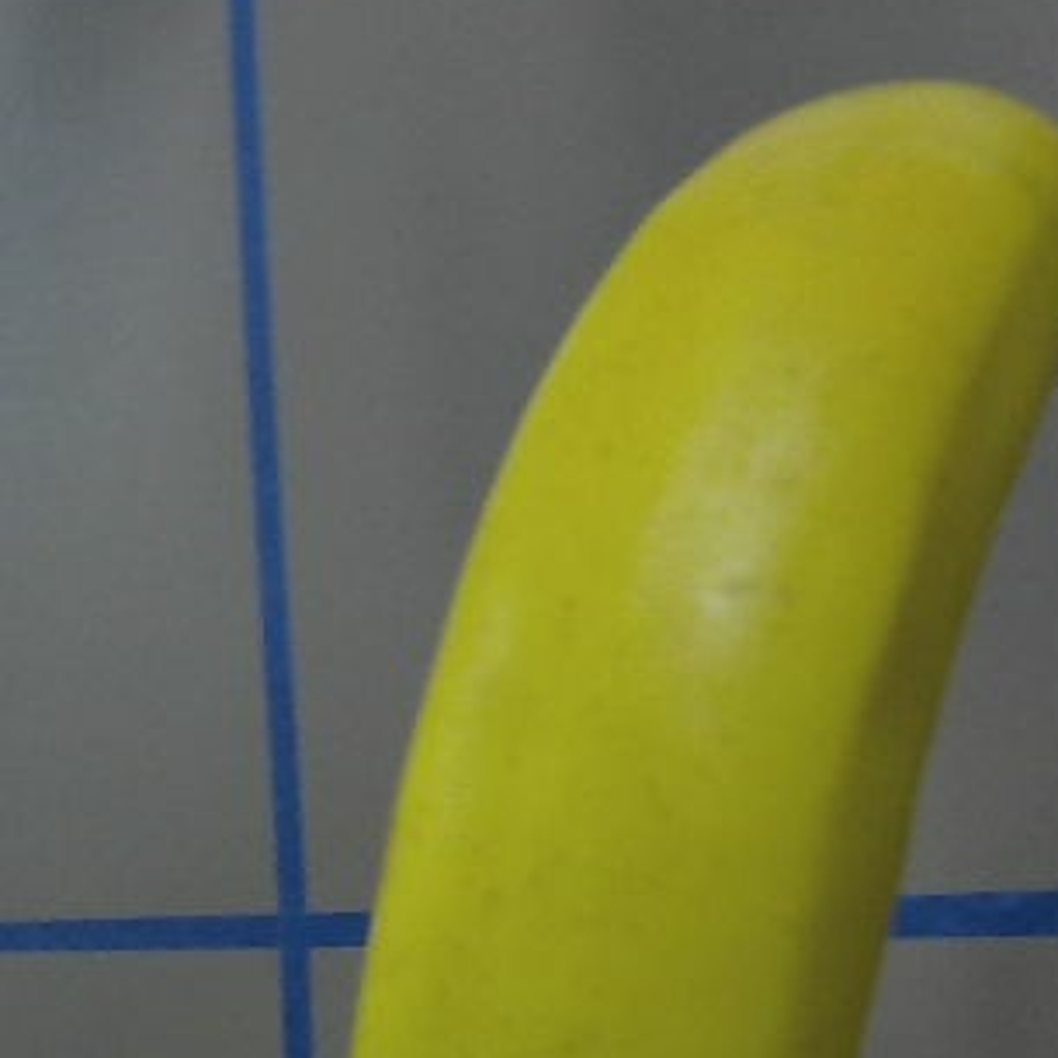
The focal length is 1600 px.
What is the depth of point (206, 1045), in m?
0.466
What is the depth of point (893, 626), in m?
0.095
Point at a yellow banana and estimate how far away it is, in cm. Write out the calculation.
Location: (660, 775)
Opposite edges: (416, 729), (899, 870)
Size in pixels = √((899 − 416)² + (870 − 729)²) = 503 px
Actual size ≈ 3.1 cm
Depth = focal length × actual size ÷ size in pixels = 1600 × 3.1 ÷ 503 = 9.9 cm
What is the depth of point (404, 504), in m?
0.448
